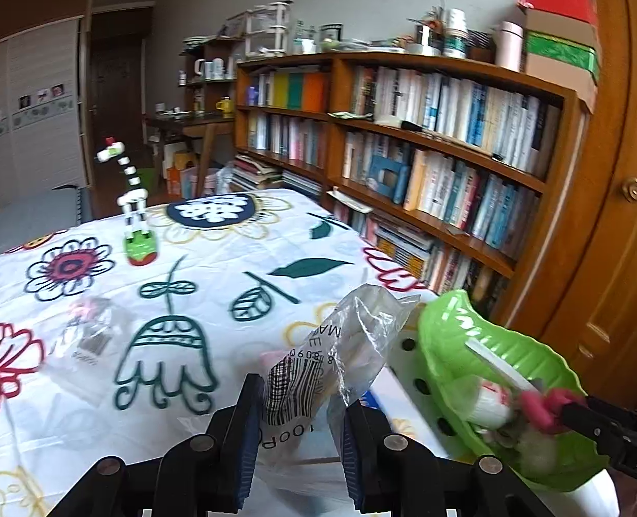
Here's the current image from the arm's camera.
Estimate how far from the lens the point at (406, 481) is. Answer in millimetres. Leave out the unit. 59
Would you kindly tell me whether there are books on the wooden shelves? Yes, the wooden shelves are filled with books.
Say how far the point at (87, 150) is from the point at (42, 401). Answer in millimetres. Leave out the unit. 3550
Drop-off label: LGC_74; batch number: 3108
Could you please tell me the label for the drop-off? LGC_74
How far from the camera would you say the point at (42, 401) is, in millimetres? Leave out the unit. 180
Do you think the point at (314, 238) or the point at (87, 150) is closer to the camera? point at (314, 238)
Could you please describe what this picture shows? A black two-fingered gripper holds a clear plastic bag with black printing over a white cloth with a colourful floral pattern, with a green leaf-shaped bowl to the right and a wooden bookcase full of books behind.
